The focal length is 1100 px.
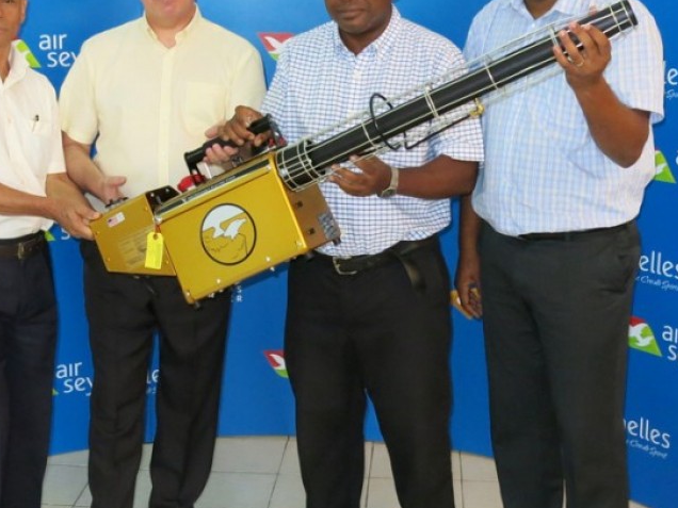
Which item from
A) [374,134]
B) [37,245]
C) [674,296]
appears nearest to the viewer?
[374,134]

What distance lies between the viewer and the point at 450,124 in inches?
102

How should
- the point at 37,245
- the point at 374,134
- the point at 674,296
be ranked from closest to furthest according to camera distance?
the point at 374,134, the point at 37,245, the point at 674,296

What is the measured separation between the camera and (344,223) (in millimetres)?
2868

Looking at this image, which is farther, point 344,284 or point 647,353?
point 647,353

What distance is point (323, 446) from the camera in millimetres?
3122

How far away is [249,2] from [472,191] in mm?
1486

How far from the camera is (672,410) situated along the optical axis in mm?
3660

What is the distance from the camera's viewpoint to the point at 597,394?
2.82 meters

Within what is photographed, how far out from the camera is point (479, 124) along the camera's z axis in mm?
2822

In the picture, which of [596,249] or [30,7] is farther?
[30,7]

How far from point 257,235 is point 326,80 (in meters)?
0.50

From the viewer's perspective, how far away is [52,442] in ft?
14.0

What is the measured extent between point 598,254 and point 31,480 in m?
1.73

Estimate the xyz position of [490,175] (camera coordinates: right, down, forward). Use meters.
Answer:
(0.40, -0.21, 2.88)

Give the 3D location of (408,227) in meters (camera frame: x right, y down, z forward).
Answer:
(0.18, -0.07, 2.88)

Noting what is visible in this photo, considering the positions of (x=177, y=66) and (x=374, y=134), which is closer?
(x=374, y=134)

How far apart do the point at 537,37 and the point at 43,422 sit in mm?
1749

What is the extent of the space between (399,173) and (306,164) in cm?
25

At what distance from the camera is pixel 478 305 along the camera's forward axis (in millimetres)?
3242

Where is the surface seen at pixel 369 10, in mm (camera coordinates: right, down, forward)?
(77, -614, 2742)

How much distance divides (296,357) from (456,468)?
1312 millimetres

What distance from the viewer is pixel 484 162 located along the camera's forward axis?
290 centimetres
